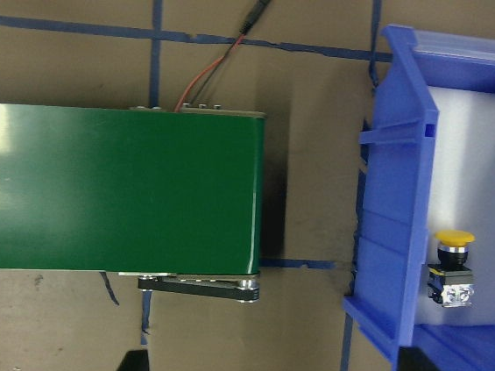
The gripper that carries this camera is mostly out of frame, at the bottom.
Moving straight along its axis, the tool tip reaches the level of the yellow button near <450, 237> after 27.4 cm.
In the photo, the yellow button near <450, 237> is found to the right of the gripper.
